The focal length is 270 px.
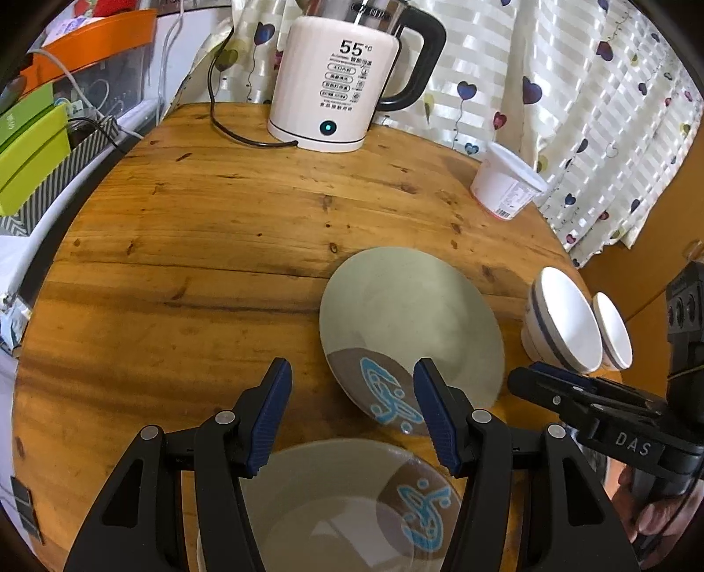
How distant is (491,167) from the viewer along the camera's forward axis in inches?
12.82

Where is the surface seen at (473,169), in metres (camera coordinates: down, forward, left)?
(-0.255, 0.464, -0.251)

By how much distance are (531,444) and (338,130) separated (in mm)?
353

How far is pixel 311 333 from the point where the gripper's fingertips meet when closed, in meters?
0.054

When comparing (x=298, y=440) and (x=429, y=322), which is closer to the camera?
(x=298, y=440)

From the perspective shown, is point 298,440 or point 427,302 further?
point 427,302

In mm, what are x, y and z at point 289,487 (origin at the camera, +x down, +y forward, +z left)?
(94, 106, 30)

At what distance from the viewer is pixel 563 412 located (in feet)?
0.348

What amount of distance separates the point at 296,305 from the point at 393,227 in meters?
0.135

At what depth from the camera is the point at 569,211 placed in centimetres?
70.7

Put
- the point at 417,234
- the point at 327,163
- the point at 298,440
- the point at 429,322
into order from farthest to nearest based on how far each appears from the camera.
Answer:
the point at 327,163 > the point at 417,234 > the point at 429,322 > the point at 298,440

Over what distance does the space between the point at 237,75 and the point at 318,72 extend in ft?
0.864

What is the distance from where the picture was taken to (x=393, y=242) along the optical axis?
251mm

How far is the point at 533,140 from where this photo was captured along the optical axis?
0.413 m

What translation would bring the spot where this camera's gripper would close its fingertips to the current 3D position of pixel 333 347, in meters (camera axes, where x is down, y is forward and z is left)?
(-0.004, 0.026, 0.009)

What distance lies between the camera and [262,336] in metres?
0.166

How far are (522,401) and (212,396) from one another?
9.74 inches

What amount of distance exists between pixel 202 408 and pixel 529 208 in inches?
24.72

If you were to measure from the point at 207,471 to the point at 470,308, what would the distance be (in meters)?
0.215

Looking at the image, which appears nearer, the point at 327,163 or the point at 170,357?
the point at 170,357

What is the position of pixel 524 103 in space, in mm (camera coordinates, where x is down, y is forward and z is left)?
(-409, 377, -373)

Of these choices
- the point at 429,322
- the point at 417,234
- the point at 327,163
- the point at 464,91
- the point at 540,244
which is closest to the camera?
the point at 429,322

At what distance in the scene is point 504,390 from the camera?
19.5 cm

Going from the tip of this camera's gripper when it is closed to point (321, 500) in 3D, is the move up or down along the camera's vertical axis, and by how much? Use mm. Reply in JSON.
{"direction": "down", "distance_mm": 71}

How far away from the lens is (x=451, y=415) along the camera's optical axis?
3.06 inches

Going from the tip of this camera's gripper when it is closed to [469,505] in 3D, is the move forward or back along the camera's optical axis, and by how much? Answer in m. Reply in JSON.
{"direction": "back", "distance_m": 0.087}

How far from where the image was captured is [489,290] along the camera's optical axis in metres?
0.260
